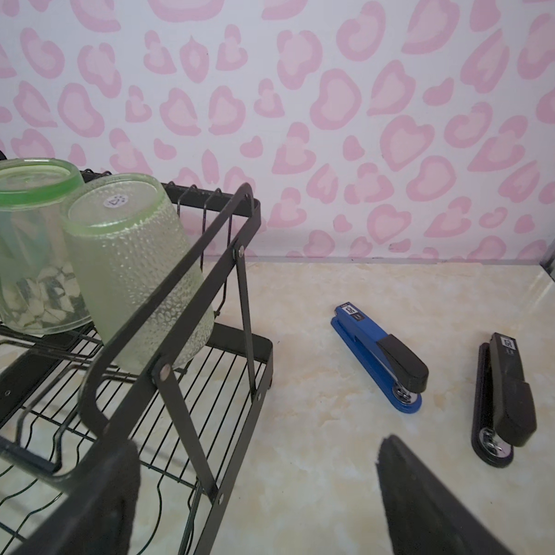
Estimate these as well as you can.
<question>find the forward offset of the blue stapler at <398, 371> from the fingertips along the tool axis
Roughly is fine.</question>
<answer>21 centimetres ahead.</answer>
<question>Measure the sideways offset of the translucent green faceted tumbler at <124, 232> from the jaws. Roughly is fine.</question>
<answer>For the translucent green faceted tumbler at <124, 232>: 6 centimetres to the left.</answer>
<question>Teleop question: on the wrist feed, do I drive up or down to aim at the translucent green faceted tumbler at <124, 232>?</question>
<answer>I'd say up.</answer>
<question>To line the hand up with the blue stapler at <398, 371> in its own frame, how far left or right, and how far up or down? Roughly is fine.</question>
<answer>The in-plane displacement from the gripper axis to the blue stapler at <398, 371> amounts to 17 centimetres to the right and 16 centimetres down.</answer>
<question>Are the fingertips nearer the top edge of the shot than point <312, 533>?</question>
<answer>Yes.</answer>
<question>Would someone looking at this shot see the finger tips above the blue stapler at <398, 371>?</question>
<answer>No.</answer>
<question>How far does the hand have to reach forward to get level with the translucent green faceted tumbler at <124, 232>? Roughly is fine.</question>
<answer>8 centimetres from the fingertips.</answer>
